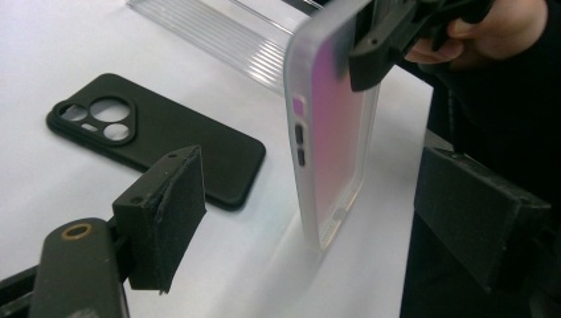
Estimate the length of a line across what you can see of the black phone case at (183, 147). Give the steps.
Actual size ≈ 16.0 cm
Opposite edges: (71, 97), (253, 179)
Size in the image = √((253 - 71)² + (179 - 97)²) = 200 px
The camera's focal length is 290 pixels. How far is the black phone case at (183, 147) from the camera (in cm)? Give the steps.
Depth = focal length · actual size / size in the image = 290 · 16.0 / 200 = 23.2 cm
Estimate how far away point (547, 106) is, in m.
0.219
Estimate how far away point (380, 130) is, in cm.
35.7
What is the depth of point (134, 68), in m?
0.282
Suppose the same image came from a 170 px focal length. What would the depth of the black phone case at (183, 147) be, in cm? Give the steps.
Depth = focal length · actual size / size in the image = 170 · 16.0 / 200 = 13.6 cm
